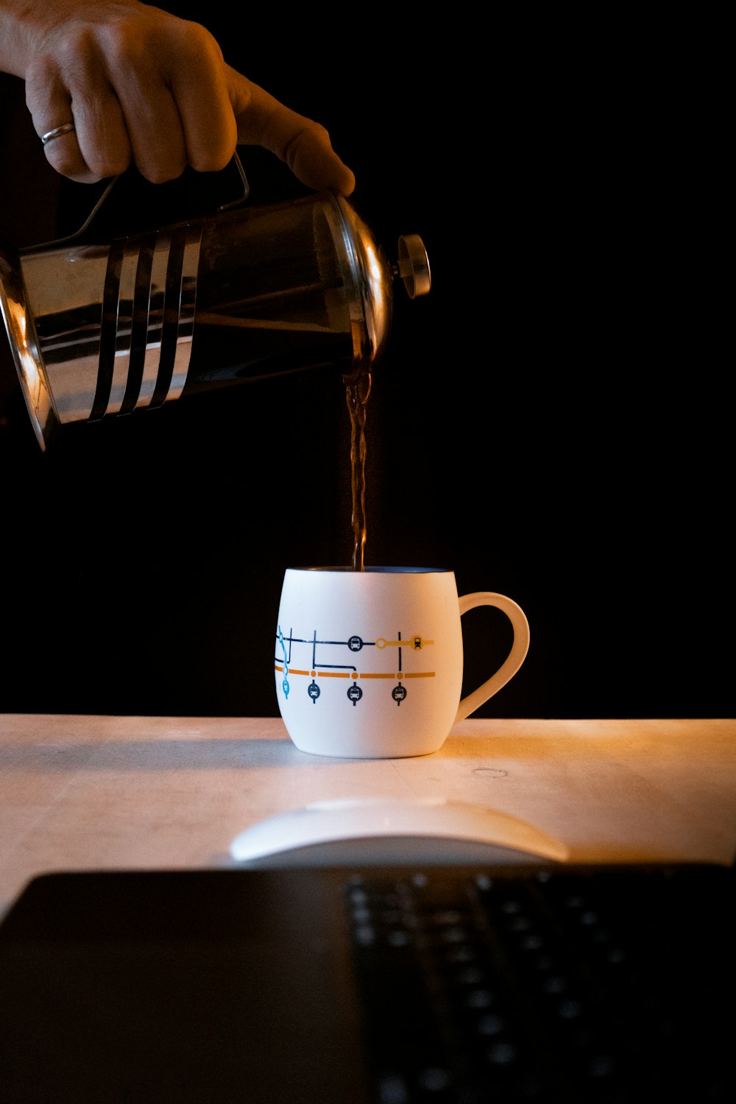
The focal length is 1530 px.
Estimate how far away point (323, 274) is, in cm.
67.4
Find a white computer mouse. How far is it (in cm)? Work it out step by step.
Location: (391, 834)
Endpoints: (233, 840), (557, 840)
Apparent size = 557 - 233 = 324 px
Real size ~ 12.2 cm
Depth = focal length * real size / apparent size = 1530 * 12.2 / 324 = 57.6 cm
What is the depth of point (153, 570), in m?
0.860
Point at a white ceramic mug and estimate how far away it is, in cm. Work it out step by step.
Location: (378, 658)
Endpoints: (277, 671), (528, 636)
Apparent size = sqrt((528 - 277)**2 + (671 - 636)**2) = 253 px
Real size ~ 11.7 cm
Depth = focal length * real size / apparent size = 1530 * 11.7 / 253 = 70.8 cm
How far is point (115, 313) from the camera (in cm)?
66.0
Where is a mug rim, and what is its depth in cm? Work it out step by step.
Location: (378, 571)
Endpoints: (286, 569), (451, 571)
Apparent size = sqrt((451 - 286)**2 + (571 - 569)**2) = 165 px
Real size ~ 8.1 cm
Depth = focal length * real size / apparent size = 1530 * 8.1 / 165 = 75.1 cm
